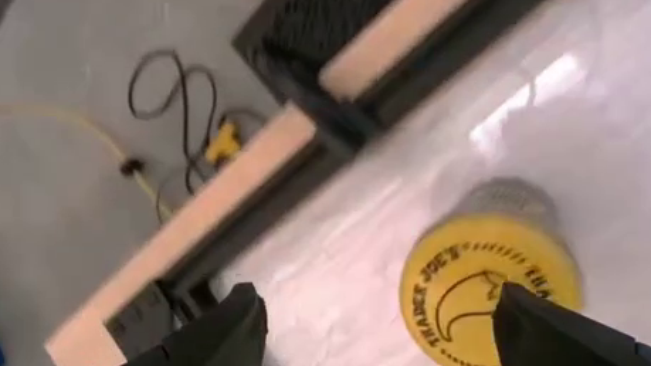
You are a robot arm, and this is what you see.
What distance is the yellow lid at pixel (x=481, y=251) from the robot's fingertips? I need it in centimeters. No need to be exact. Reply in plain English. -> The fingertips are 3 cm from the yellow lid at pixel (x=481, y=251).
